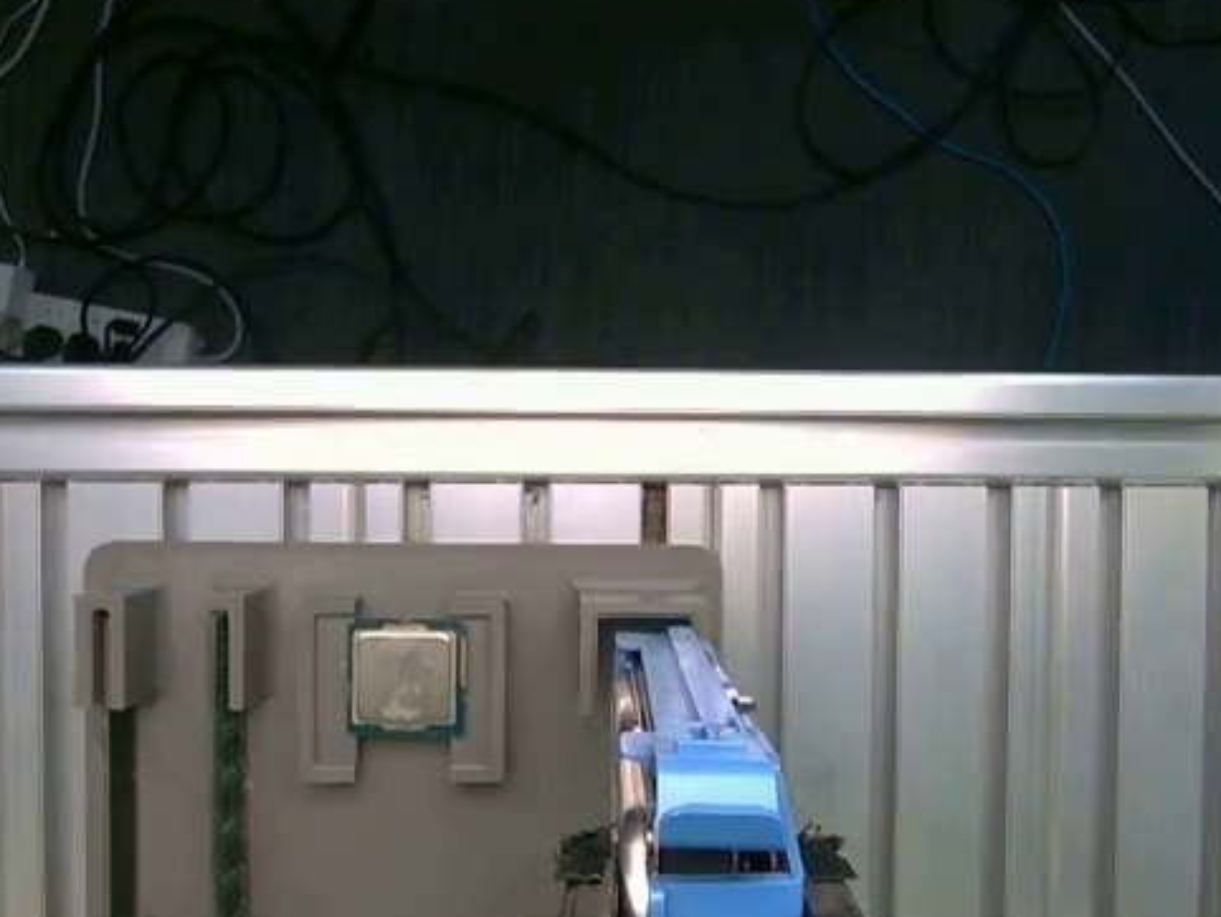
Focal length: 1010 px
Operator: Would a ruler show the processor chip as wider than 0.6 inches?
Robot: Yes.
Operator: What's the camera depth reading for the processor chip? [inches] Roughly is fine.
Robot: 12 inches.
Operator: i need the depth for the grey parts holder at (269, 844)
[inches] Roughly is fine.
Robot: 13 inches.
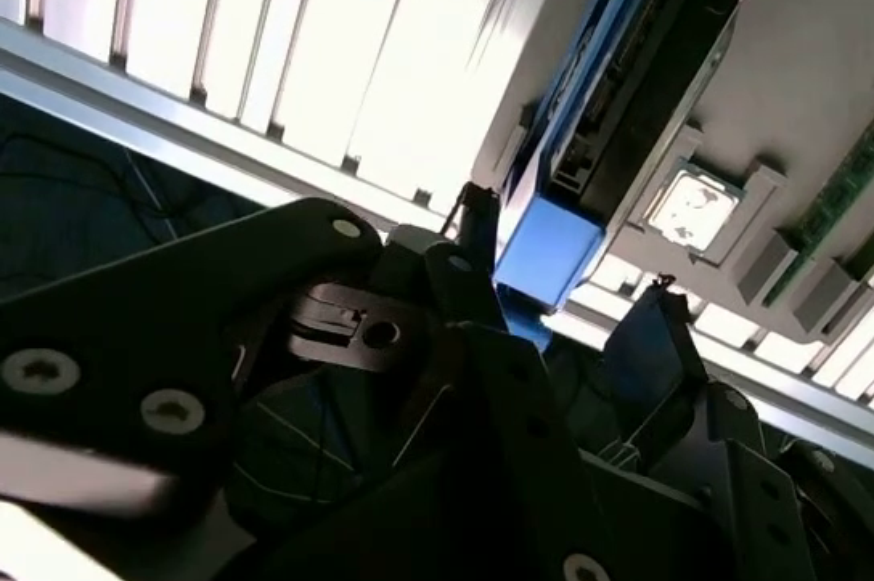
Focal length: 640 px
Operator: Would a ruler show the square silver processor chip as wider than 3 inches?
Robot: No.
Operator: What's the camera depth reading for the square silver processor chip? [inches] Roughly is fine.
Robot: 12 inches.
